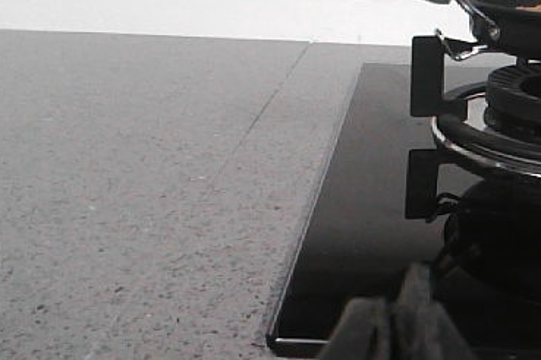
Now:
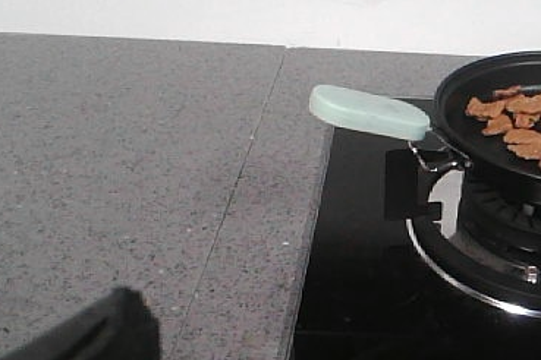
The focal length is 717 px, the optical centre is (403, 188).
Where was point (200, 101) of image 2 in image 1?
[226, 68]
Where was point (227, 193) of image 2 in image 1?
[254, 116]
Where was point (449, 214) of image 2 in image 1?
[475, 118]
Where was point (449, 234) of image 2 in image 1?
[475, 127]
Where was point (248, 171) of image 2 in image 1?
[274, 106]
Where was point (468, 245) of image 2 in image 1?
[495, 132]
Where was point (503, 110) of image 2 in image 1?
hidden
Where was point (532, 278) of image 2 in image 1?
out of view
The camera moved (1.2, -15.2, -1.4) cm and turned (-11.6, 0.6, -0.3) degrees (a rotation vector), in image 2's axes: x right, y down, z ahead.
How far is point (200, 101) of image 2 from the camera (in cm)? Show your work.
In image 1: (226, 68)
Lens distortion: small
With the camera's turn undone = (226, 68) rotated by (11.6, -0.6, 0.3) degrees = (209, -90)
Shift in y = -90 − 101 = -191 px
Pixels from centre = -90 − 188 = -278 px
Depth = (focal length × move down − pixels from centre × move ahead) ÷ shift = (717 × (-15.2) − (-278) × (-1.4)) ÷ (-191) = (-10898.4 − 389.2) ÷ (-191) = -11287.6 ÷ (-191) = 59.1 cm
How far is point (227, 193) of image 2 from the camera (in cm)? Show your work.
In image 1: (254, 116)
Lens distortion: small
With the camera's turn undone = (254, 116) rotated by (11.6, -0.6, 0.3) degrees = (240, -37)
Shift in y = -37 − 193 = -230 px
Pixels from centre = -37 − 188 = -225 px
Depth = (focal length × move down − pixels from centre × move ahead) ÷ shift = (717 × (-15.2) − (-225) × (-1.4)) ÷ (-230) = (-10898.4 − 315) ÷ (-230) = -11213.4 ÷ (-230) = 48.8 cm
